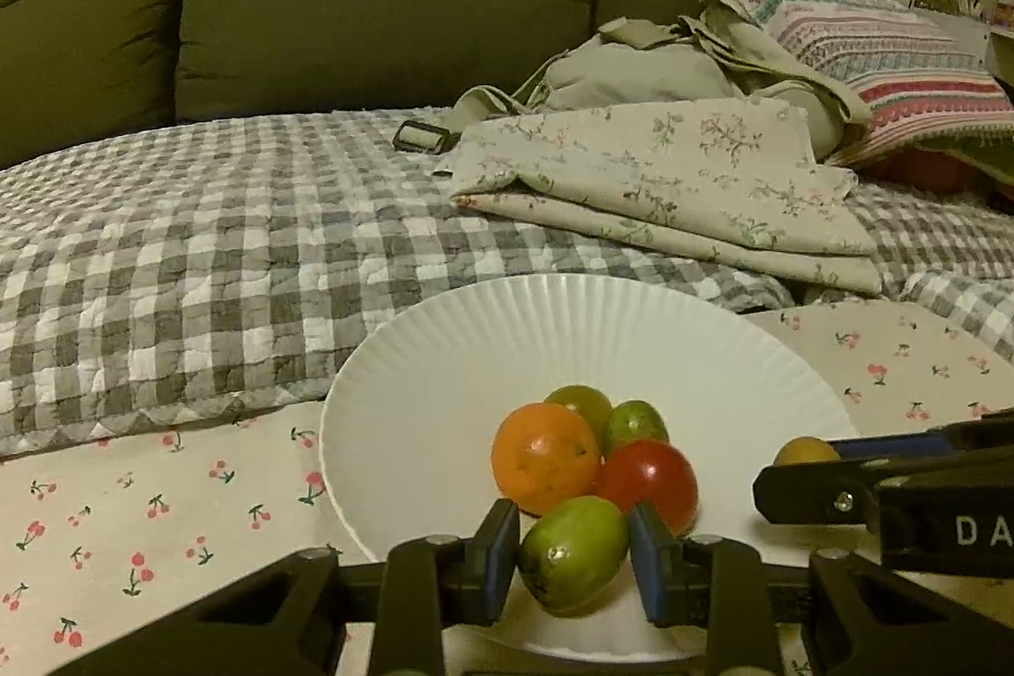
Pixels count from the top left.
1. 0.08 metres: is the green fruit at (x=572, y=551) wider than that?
no
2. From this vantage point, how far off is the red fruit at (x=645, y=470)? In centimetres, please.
From where the picture was taken, the red fruit at (x=645, y=470) is about 19.6 centimetres away.
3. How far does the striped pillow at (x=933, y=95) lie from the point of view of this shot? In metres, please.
From the viewpoint of this photo, the striped pillow at (x=933, y=95) is 0.468 metres away.
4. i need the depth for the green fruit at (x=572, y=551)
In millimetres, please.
The camera is separated from the green fruit at (x=572, y=551) by 145 millimetres.
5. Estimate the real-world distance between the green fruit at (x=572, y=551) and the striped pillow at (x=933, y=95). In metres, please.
A straight line from the green fruit at (x=572, y=551) to the striped pillow at (x=933, y=95) would be 0.595 metres long.
